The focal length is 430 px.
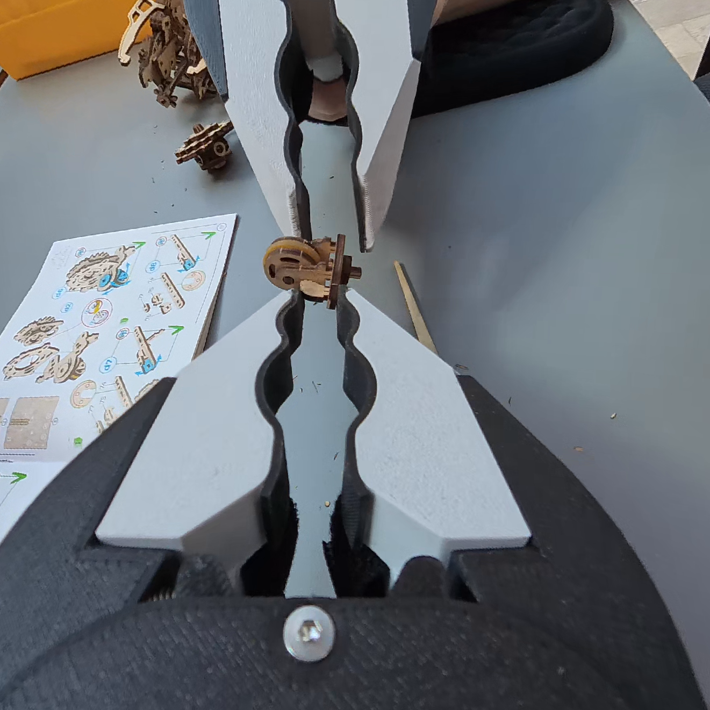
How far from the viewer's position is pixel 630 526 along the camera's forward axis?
15.0 centimetres

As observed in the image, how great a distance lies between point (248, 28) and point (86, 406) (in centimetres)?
18.3

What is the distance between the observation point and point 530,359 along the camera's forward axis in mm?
182

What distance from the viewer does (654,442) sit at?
16.0 cm

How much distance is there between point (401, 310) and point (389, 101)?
9.0 cm

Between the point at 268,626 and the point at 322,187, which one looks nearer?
the point at 268,626

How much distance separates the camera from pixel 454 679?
49 millimetres

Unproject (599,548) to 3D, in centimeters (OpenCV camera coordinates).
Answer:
(3.5, 2.7, 6.7)

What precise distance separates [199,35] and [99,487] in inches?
6.39

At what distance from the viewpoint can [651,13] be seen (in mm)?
1387

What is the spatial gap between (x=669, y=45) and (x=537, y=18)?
150.4cm

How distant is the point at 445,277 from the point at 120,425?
0.536 ft

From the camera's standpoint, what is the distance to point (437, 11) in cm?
22.5

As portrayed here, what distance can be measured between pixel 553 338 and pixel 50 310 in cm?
27.9

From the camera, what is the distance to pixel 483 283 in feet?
0.666

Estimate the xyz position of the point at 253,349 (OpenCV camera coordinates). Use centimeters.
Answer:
(-2.5, -0.2, 10.2)

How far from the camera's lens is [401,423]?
8.5cm

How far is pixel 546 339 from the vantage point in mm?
185

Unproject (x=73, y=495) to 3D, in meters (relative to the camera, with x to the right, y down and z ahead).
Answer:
(-0.046, 0.023, 0.069)
